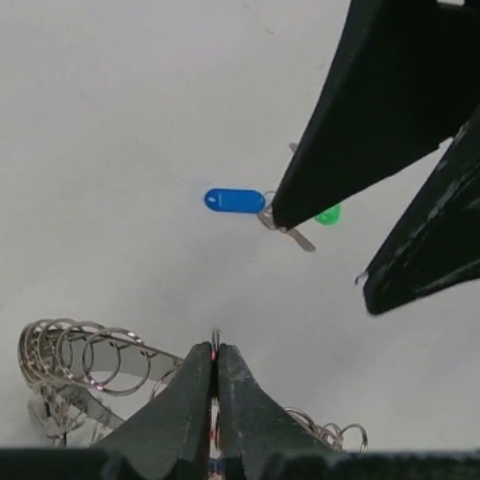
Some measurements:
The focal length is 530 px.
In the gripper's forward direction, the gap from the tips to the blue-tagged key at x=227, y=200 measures 0.241 m.
